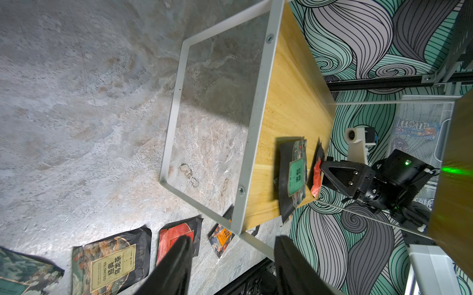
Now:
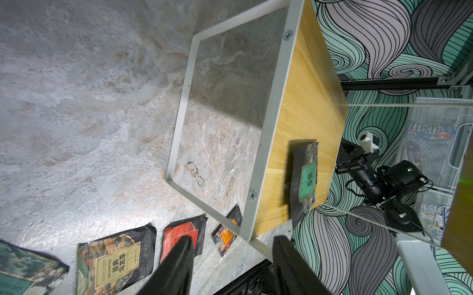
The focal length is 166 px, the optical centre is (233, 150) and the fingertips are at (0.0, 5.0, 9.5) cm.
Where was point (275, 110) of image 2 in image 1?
[260, 109]
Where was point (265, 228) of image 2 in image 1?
[256, 222]
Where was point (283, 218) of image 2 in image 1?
[274, 213]
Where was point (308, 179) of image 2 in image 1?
[297, 174]
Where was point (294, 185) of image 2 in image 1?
[282, 180]
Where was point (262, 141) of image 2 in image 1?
[249, 138]
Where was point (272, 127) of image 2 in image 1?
[258, 124]
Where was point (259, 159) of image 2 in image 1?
[246, 155]
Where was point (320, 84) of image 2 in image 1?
[305, 84]
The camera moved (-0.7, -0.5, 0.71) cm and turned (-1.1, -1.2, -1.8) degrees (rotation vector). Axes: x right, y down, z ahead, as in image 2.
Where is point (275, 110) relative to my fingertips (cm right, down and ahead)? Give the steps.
Match in image 1: (260, 109)
Lens distortion: small
Corrected for the turn = (260, 109) rotated by (1.1, 1.2, 1.8) degrees = (265, 106)
Shift in x = 265 − 275 = -10 px
Pixels from centre = 265 − 233 = 32 px
Depth = (focal length × move right − pixels from centre × move ahead) / shift = (166 × (-0.7) − 32 × 0.71) / (-10) = (-116.2 − 22.72) / (-10) = -138.92 / (-10) = 13.9 cm
Right of the camera ≈ 3.5 cm
Down from the camera ≈ -3.1 cm
From the fingertips = (right, down, depth) − fingertips = (3.5, -3.1, 13.9) − (0.0, 5.0, 9.5) = (3.5, -8.1, 4.4) cm
Would the fingertips close on that exact spot? no
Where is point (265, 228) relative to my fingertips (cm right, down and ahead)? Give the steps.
Match in image 1: (256, 222)
Lens distortion: small
Corrected for the turn = (256, 222) rotated by (1.1, 1.2, 1.8) degrees = (257, 219)
Shift in y = 219 − 228 = -9 px, too small to triangulate
Estimated depth ≈ 15.8 cm
Right of the camera ≈ 3.1 cm
Down from the camera ≈ 7.0 cm
From the fingertips = (right, down, depth) − fingertips = (3.1, 7.0, 15.8) − (0.0, 5.0, 9.5) = (3.1, 2.0, 6.3) cm
Would the fingertips close on that exact spot? no
